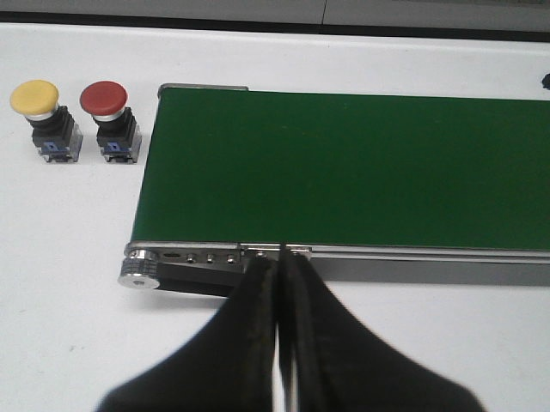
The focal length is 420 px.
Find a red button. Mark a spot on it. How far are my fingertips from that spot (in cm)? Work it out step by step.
Where the fingertips would meet: at (274, 309), depth ≈ 11.6 cm
Red button: at (104, 98), depth ≈ 36.1 cm
Ahead = object depth − fingertip depth = 36.1 − 11.6 = 24.5 cm
Right of the fingertips ≈ -14.5 cm
Down from the fingertips ≈ -11.0 cm
Distance = √(ahead² + right² + down²) = √(24.5² + (-14.5)² + (-11.0)²) = 30.5 cm
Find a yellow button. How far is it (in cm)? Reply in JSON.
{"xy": [35, 98], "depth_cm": 35.8}
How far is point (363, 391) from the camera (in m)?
0.053
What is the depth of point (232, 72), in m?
0.490
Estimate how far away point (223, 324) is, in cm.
7.7
